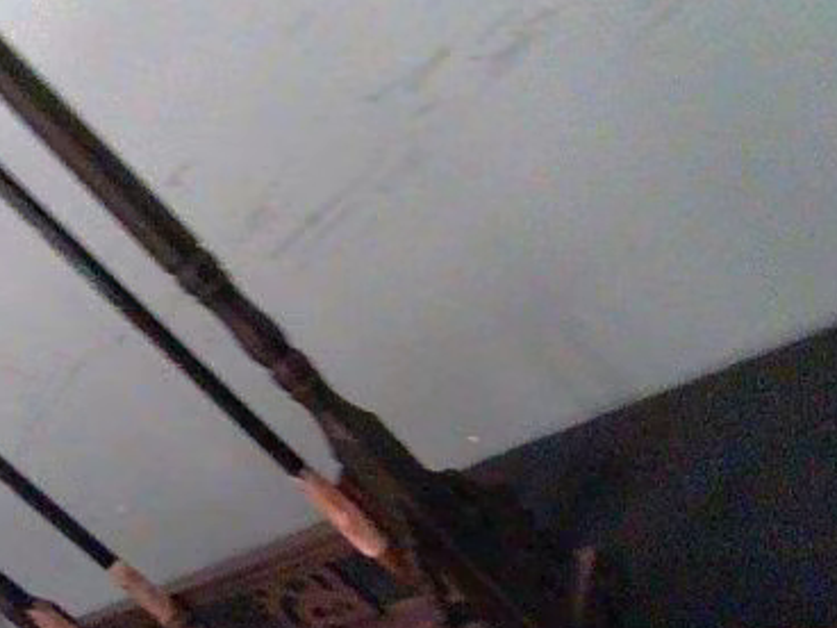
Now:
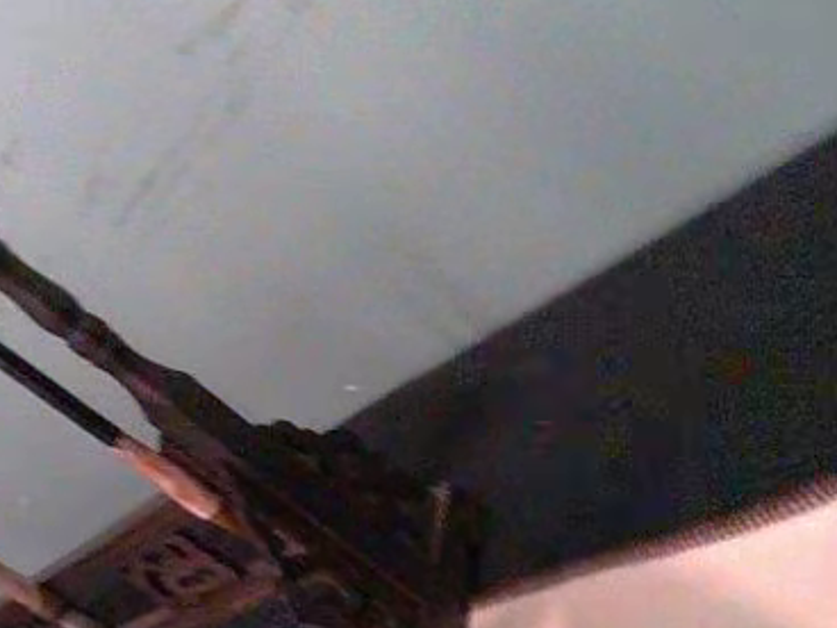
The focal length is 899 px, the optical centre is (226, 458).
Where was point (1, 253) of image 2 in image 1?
[226, 284]
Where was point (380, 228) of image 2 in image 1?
[536, 289]
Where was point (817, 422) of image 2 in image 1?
out of view
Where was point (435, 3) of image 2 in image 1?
[634, 82]
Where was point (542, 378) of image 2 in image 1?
[687, 454]
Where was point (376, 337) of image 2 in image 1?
[509, 393]
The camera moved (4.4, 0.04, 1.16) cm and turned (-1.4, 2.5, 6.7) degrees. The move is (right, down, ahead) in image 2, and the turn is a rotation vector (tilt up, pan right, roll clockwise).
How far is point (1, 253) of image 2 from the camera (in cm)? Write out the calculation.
Match in image 1: (226, 284)
Lens distortion: small
With the camera's turn undone = (226, 284) rotated by (1.4, -2.5, -6.7) degrees = (165, 264)
Shift in x = 165 - 1 = 164 px
Pixels from centre = 165 - 226 = -61 px
Depth = (focal length · move right - pixels from centre · move ahead) / shift = (899 · 4.4 - (-61) · 1.16) / 164 = (3955.6 - (-70.76)) / 164 = 4026.36 / 164 = 24.6 cm
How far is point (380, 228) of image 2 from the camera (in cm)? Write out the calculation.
Match in image 1: (536, 289)
Lens distortion: small
With the camera's turn undone = (536, 289) rotated by (1.4, -2.5, -6.7) degrees = (472, 236)
Shift in x = 472 - 380 = 92 px
Pixels from centre = 472 - 226 = 246 px
Depth = (focal length · move right - pixels from centre · move ahead) / shift = (899 · 4.4 - 246 · 1.16) / 92 = (3955.6 - 285.36) / 92 = 3670.24 / 92 = 39.9 cm
